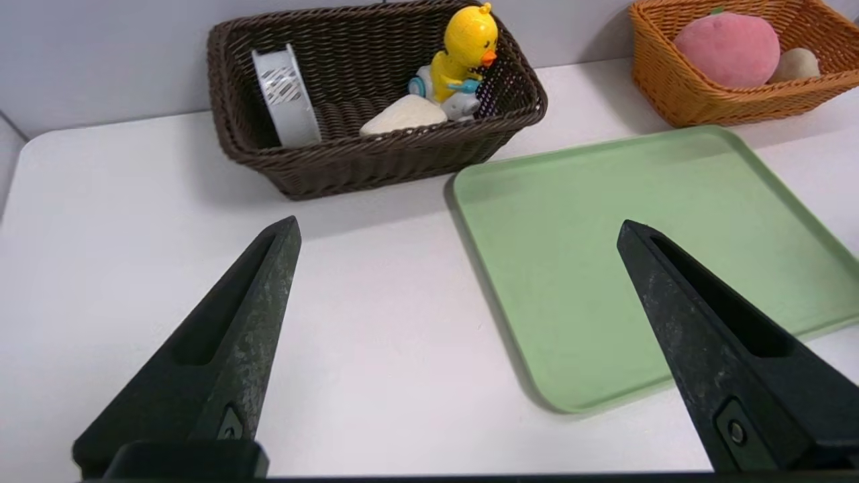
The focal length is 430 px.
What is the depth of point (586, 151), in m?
0.506
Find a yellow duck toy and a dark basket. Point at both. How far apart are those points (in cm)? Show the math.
Yellow duck toy: pixel (466, 54), depth: about 43.1 cm
Dark basket: pixel (362, 45), depth: about 47.7 cm
Gap in the image plane: about 11.5 cm
Depth gap = 47.7 - 43.1 = 4.6 cm
Distance = sqrt(gap in the image plane^2 + depth gap^2) = sqrt(11.5^2 + 4.6^2) = 12.4 cm
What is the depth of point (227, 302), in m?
0.087
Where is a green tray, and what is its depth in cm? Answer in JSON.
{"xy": [681, 180], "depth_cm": 49.3}
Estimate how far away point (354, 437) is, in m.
0.327
